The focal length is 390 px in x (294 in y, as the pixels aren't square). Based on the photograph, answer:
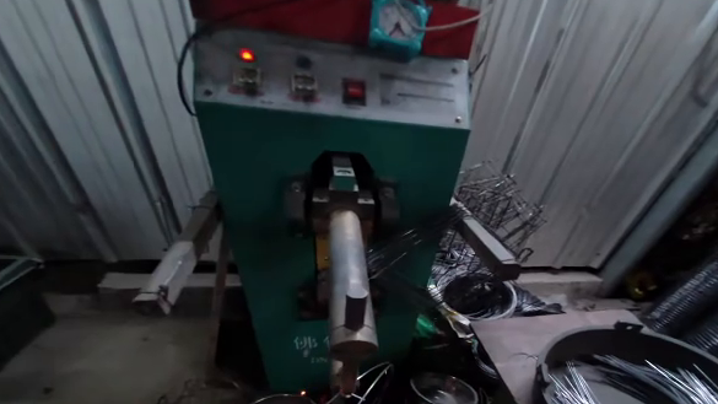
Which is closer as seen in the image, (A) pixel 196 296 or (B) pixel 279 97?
(B) pixel 279 97

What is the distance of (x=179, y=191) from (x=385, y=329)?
0.896 m

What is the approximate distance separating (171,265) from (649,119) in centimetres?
150.1

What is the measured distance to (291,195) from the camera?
0.588 metres

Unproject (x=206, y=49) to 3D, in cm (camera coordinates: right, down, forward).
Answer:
(-17.3, -22.3, 59.9)

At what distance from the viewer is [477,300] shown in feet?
3.703

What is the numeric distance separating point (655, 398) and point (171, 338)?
149.3cm

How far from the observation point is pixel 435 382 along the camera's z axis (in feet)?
3.034

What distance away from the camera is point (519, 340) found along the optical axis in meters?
0.697

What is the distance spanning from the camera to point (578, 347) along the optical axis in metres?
0.640

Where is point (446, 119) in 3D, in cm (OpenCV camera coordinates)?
(12.4, -14.3, 59.2)

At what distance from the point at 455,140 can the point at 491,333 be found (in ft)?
1.653

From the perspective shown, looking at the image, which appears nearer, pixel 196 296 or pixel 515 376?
pixel 515 376

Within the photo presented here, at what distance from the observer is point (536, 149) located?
130.0 cm

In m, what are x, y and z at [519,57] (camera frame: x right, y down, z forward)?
(0.425, -0.476, 1.152)

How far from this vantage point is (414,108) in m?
0.595

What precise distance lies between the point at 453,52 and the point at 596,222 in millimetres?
1243

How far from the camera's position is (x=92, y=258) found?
1511 mm

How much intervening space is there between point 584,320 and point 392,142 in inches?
27.85

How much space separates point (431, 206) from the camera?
0.647 metres
